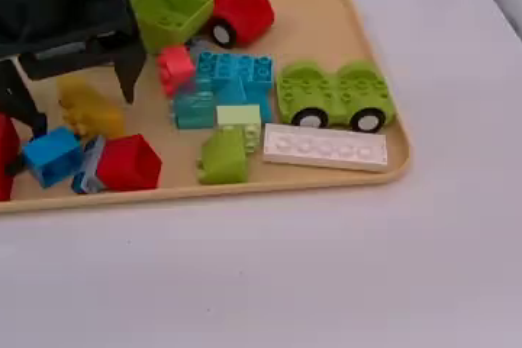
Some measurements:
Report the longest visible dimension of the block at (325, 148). close to 3.8 inches
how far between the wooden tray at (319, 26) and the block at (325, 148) Roughly 6.8 inches.
